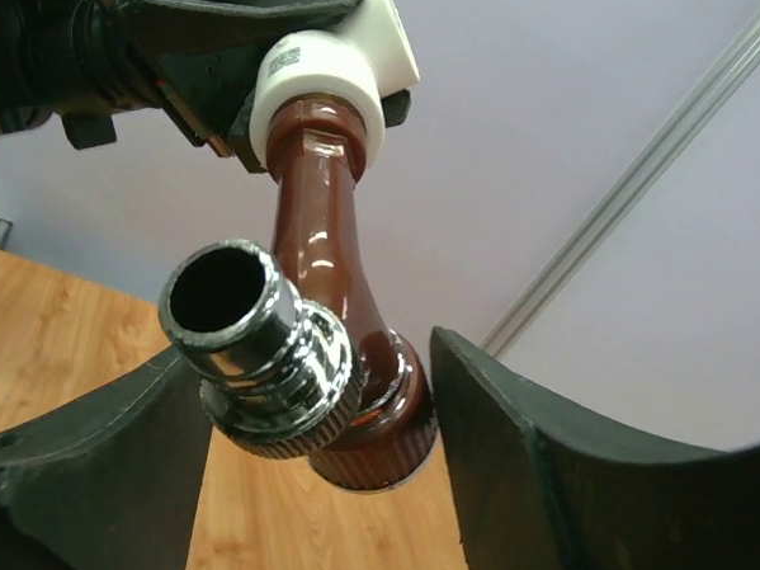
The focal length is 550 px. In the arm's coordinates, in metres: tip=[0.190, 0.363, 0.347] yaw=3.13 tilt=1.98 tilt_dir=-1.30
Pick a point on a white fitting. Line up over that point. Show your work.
White fitting: at (350, 61)
Where the gripper would land: below the picture
Gap right in the picture ≈ -0.028 m
Gap up in the picture ≈ 0.027 m
Picture right, in the arm's axes = (cos(yaw), sin(yaw)) = (cos(3.13), sin(3.13)) = (-1.000, 0.012)
Picture up, in the arm's axes = (-sin(yaw), cos(yaw)) = (-0.012, -1.000)
Move = gap right × picture right + gap up × picture up = -0.028 × (-1.000, 0.012) + 0.027 × (-0.012, -1.000) = (0.028, -0.027) m
Goal = tip + move = (0.190, 0.363) + (0.028, -0.027) = (0.218, 0.336) m
Distance to move = √(0.028² + (-0.027)²) = 0.039 m
Lined up before moving (within 0.02 m)? 0.039 ≥ 0.02, so no
